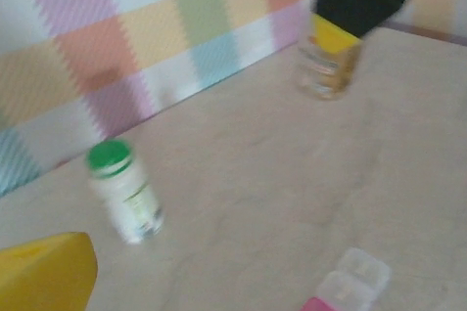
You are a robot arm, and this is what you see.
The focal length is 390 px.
Measured along the approach axis, the fingertips are short of the bottle at <118, 180> by 0.223 metres.
The lateral offset of the bottle at <118, 180> from the gripper fingertips is 0.154 metres left.
